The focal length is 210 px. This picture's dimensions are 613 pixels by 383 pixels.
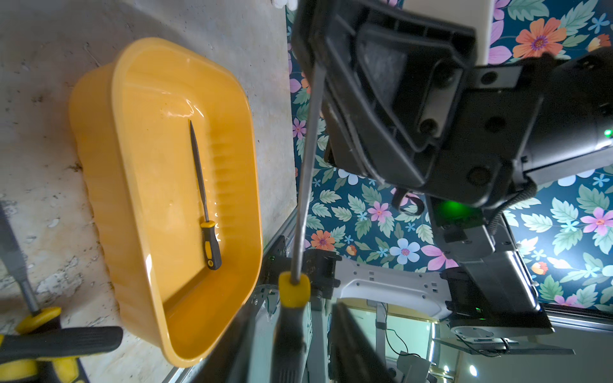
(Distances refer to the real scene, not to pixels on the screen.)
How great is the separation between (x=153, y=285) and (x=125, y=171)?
0.07 meters

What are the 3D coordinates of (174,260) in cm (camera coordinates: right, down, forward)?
(-13.6, 7.1, 23.8)

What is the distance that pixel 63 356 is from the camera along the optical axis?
0.12m

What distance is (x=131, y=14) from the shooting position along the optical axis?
191 mm

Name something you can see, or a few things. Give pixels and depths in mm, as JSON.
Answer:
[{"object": "box", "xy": [169, 211], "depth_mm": 230}]

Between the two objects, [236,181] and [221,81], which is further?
[236,181]

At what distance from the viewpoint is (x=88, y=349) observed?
0.13m

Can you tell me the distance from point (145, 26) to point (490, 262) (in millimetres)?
417

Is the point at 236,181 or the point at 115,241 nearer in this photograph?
the point at 115,241

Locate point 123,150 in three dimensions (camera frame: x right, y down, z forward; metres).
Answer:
(-0.100, -0.023, 0.124)

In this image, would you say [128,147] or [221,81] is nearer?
[128,147]

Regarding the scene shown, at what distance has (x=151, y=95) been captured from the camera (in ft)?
0.68

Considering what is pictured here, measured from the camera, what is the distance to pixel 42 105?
13.9cm

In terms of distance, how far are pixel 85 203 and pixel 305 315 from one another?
0.18 m

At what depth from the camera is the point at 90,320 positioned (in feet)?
0.55

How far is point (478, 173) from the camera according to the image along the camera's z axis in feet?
0.29

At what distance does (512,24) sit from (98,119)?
72.1 cm

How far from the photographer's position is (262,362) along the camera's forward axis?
6.3 cm
